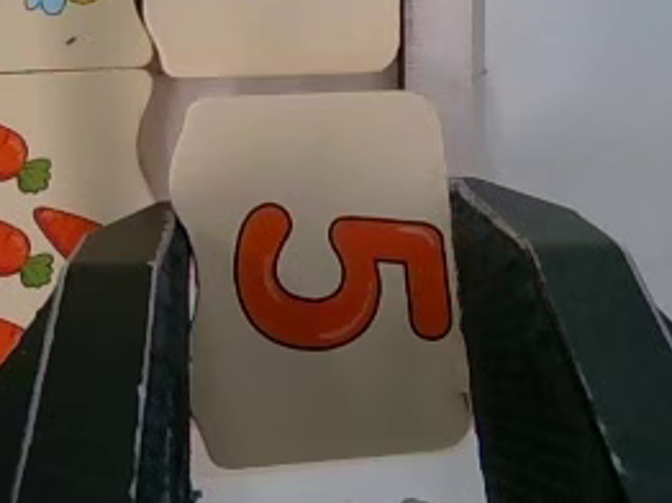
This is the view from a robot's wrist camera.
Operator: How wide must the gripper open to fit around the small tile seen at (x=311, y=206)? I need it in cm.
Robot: 2.4 cm
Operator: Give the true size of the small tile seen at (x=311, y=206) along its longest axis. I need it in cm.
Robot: Around 3.5 cm, longest side.
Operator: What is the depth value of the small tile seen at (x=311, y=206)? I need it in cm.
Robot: Roughly 9.6 cm from the viewpoint.
